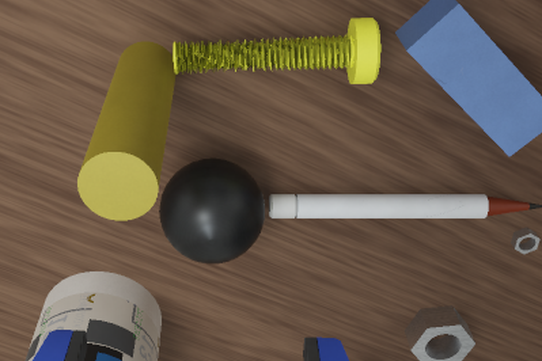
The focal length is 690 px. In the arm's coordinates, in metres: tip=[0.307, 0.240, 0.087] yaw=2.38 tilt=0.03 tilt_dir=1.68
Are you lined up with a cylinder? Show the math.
Cylinder: pixel (129, 136)
Going straight down, the gripper lands at: (209, 51)
Offset right in the picture ≈ -0.021 m
Offset up in the picture ≈ -0.002 m
Picture right, in the arm's axes = (cos(yaw), sin(yaw)) = (cos(2.38), sin(2.38)) = (-0.724, 0.690)
Picture up, in the arm's axes = (-sin(yaw), cos(yaw)) = (-0.690, -0.724)
Move = offset right × picture right + offset up × picture up = -0.021 × (-0.724, 0.690) + (-0.002) × (-0.690, -0.724) = (0.017, -0.013) m
New position = tip + move = (0.307, 0.240) + (0.017, -0.013) = (0.324, 0.227) m
Length of the move = √(0.017² + (-0.013)²) = 0.021 m
Lined up (within 0.02 m)? 0.021 ≥ 0.02, so no
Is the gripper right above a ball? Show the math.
Ball: pixel (212, 211)
Going straight down, the gripper lands at: (209, 51)
Offset right in the picture ≈ 0.002 m
Offset up in the picture ≈ -0.051 m
Picture right, in the arm's axes = (cos(yaw), sin(yaw)) = (cos(2.38), sin(2.38)) = (-0.724, 0.690)
Picture up, in the arm's axes = (-sin(yaw), cos(yaw)) = (-0.690, -0.724)
Move = offset right × picture right + offset up × picture up = 0.002 × (-0.724, 0.690) + (-0.051) × (-0.690, -0.724) = (0.034, 0.038) m
New position = tip + move = (0.307, 0.240) + (0.034, 0.038) = (0.341, 0.278) m
Length of the move = √(0.034² + 0.038²) = 0.051 m
Lined up (within 0.02 m)? 0.051 ≥ 0.02, so no
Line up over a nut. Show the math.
Nut: pixel (525, 246)
Going straight down, the gripper lands at: (209, 51)
Offset right in the picture ≈ 0.139 m
Offset up in the picture ≈ -0.090 m
Picture right, in the arm's axes = (cos(yaw), sin(yaw)) = (cos(2.38), sin(2.38)) = (-0.724, 0.690)
Picture up, in the arm's axes = (-sin(yaw), cos(yaw)) = (-0.690, -0.724)
Move = offset right × picture right + offset up × picture up = 0.139 × (-0.724, 0.690) + (-0.090) × (-0.690, -0.724) = (-0.039, 0.161) m
New position = tip + move = (0.307, 0.240) + (-0.039, 0.161) = (0.268, 0.401) m
Length of the move = √((-0.039)² + 0.161²) = 0.166 m
Lined up before the move (within 0.02 m)? 0.166 ≥ 0.02, so no
